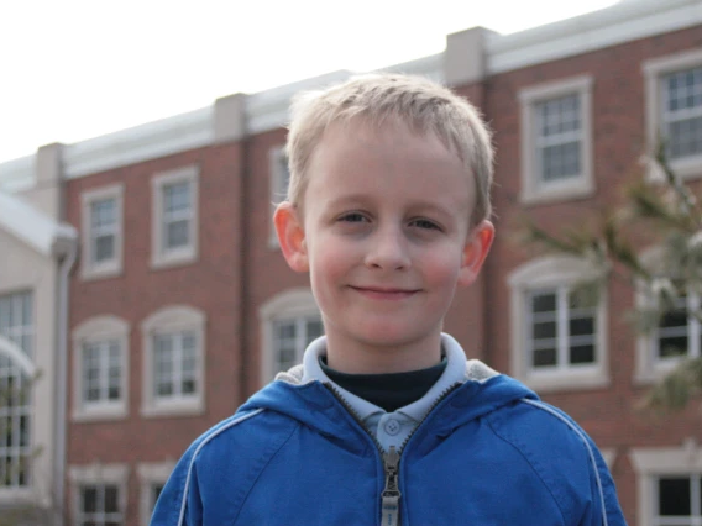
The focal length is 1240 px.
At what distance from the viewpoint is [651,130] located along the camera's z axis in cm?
1898

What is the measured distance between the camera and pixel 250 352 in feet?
83.2

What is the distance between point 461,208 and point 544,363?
18.2 m

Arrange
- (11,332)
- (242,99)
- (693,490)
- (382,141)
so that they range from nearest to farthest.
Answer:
(382,141) → (693,490) → (242,99) → (11,332)

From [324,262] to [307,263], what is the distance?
18 cm

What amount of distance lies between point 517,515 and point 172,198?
83.6ft

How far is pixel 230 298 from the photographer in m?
25.4

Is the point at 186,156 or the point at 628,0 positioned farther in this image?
the point at 186,156

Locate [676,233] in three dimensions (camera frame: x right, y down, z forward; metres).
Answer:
(2.73, -0.24, 10.29)

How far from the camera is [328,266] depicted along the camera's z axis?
7.52ft

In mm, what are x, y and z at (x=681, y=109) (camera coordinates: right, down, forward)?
(5100, -2375, 18940)

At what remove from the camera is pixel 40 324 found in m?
29.7

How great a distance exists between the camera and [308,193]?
93.2 inches

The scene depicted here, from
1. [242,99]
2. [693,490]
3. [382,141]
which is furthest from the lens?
[242,99]

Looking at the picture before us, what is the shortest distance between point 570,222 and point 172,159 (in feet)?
34.4

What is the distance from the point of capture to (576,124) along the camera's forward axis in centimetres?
2032

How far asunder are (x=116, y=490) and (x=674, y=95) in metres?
15.5

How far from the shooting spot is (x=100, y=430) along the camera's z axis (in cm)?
2802

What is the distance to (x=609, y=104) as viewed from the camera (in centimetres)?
1963

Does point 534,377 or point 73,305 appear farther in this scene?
point 73,305

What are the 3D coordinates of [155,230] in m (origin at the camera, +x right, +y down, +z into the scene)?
(-4.30, -0.72, 27.29)

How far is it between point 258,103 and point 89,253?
6264 millimetres

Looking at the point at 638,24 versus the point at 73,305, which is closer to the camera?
the point at 638,24
